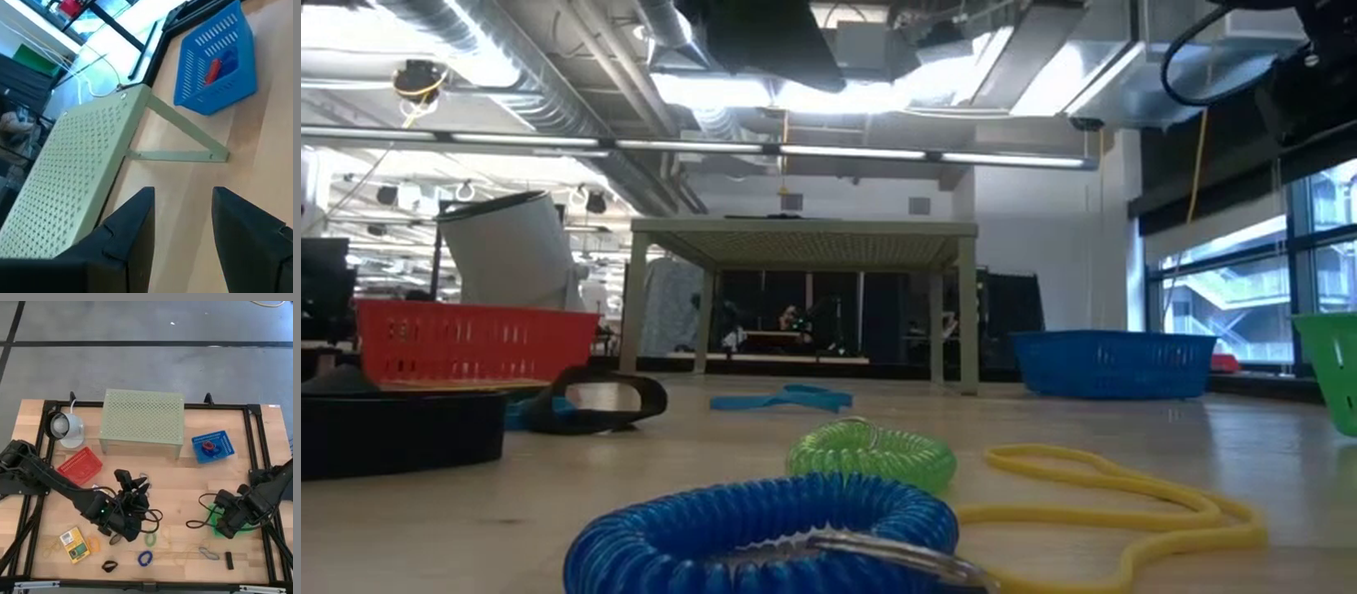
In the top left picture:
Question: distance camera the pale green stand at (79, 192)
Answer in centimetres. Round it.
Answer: 30 cm from the camera.

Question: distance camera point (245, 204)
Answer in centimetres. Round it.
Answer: 9 cm from the camera.

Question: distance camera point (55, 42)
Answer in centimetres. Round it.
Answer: 425 cm from the camera.

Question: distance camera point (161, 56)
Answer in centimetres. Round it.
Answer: 67 cm from the camera.

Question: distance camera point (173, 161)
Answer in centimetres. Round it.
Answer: 47 cm from the camera.

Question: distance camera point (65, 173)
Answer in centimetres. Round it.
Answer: 35 cm from the camera.

